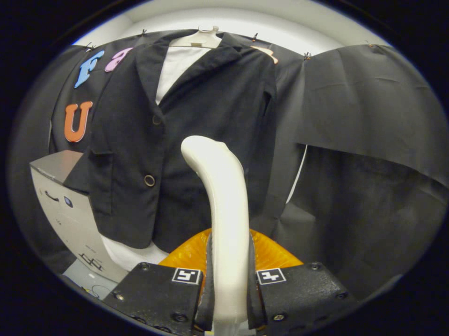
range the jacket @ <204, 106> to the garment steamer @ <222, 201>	22.2 centimetres
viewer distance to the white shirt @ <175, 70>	24.6 centimetres
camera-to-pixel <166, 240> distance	27.8 centimetres
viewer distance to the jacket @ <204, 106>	26.0 centimetres
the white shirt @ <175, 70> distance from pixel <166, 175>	26.1 centimetres
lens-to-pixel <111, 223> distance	24.5 centimetres
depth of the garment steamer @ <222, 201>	11.3 centimetres
